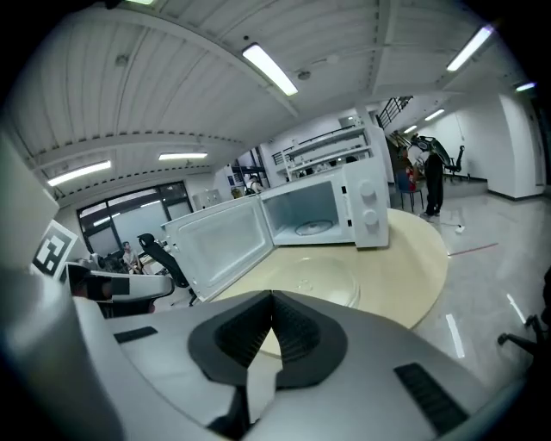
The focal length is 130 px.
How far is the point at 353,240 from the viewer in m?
0.37

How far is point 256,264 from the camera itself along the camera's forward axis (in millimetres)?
482

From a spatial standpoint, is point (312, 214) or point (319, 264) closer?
point (319, 264)

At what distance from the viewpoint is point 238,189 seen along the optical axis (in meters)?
5.26

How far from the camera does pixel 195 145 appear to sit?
2.73 m

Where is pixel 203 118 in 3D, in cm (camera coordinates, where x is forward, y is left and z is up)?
(194.3, 136.8, 211.7)

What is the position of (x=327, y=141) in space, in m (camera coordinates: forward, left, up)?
(2.500, -1.217, 1.896)

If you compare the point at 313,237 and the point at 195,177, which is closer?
the point at 313,237

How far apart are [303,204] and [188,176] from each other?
195.19 inches

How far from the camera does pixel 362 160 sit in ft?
0.86

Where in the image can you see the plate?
(323,280)

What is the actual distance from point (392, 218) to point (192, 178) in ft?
17.64

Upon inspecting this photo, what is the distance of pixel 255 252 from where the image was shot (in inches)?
19.11

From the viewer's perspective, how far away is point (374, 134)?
2.05 meters

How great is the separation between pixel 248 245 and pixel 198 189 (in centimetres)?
495.2

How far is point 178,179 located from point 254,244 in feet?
15.99

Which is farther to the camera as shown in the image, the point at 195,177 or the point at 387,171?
the point at 195,177

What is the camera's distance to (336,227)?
46.5 centimetres
